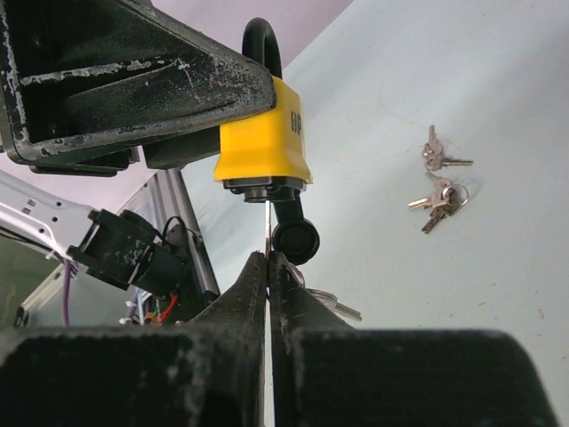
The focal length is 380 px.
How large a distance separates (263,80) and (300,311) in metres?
0.070

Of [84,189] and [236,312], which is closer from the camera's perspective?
[236,312]

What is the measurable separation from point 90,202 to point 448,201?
0.681 meters

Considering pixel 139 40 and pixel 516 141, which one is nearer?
pixel 139 40

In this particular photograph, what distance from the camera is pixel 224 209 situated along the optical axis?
56.9 centimetres

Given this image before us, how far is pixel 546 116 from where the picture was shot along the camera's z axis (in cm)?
34.4

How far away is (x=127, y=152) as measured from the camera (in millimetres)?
171

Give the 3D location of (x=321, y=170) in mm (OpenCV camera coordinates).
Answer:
(46, -54, 484)

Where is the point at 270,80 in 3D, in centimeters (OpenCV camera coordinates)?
(-0.4, -4.0, 11.6)

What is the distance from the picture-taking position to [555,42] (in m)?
0.378

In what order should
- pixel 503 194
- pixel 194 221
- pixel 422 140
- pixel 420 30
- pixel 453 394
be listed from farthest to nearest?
pixel 194 221 > pixel 420 30 > pixel 422 140 > pixel 503 194 > pixel 453 394

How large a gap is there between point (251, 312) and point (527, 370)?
60 mm

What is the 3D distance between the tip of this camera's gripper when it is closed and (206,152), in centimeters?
5.9

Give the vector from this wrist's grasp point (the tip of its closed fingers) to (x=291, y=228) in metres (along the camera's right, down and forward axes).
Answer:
(0.009, -0.012, 0.009)

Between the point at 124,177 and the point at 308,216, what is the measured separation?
0.468 meters

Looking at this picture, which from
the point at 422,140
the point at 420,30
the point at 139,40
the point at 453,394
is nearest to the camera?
the point at 453,394

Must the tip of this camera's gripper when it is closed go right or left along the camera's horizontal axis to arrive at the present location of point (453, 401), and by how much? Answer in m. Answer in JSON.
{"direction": "right", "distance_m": 0.020}

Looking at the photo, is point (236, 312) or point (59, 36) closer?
point (236, 312)

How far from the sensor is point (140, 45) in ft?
0.395

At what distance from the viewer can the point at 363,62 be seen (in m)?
0.545

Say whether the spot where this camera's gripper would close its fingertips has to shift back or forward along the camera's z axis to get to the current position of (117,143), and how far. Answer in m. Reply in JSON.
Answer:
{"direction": "back", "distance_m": 0.031}

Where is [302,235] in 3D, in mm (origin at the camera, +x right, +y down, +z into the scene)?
(7, 9, 161)

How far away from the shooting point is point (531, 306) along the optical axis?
27.8 centimetres

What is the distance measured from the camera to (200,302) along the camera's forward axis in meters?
0.479

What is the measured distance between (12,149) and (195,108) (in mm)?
58

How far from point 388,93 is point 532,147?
19.2 cm

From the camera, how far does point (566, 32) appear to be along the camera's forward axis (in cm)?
37.5
